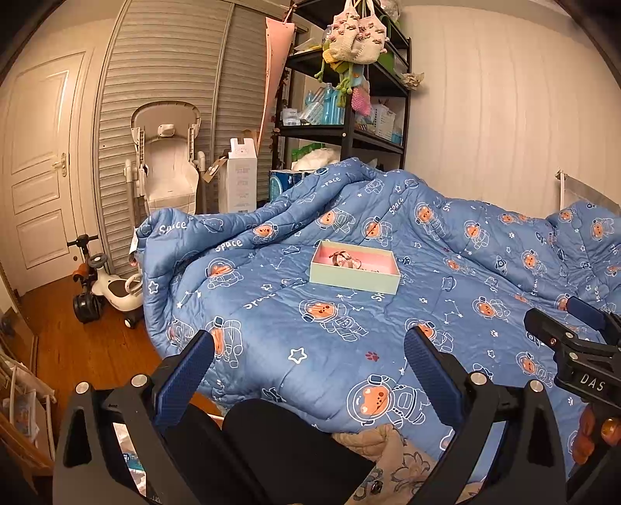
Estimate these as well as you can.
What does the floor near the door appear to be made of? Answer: The floor appears to be made of wood or a wood-effect laminate.
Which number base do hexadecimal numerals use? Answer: Base 16
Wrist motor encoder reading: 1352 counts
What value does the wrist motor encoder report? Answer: 1352 counts
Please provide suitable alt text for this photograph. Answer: Robotic grippers are positioned before a bed with a blue astronaut-patterned quilt in a furnished room.
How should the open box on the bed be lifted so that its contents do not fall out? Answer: Keep it level and grip gently
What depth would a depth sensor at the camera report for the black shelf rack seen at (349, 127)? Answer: 93 centimeters
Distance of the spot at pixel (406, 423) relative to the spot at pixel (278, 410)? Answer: 18 centimeters
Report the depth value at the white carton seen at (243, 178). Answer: 84 centimeters
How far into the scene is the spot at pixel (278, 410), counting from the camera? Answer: 30 centimeters
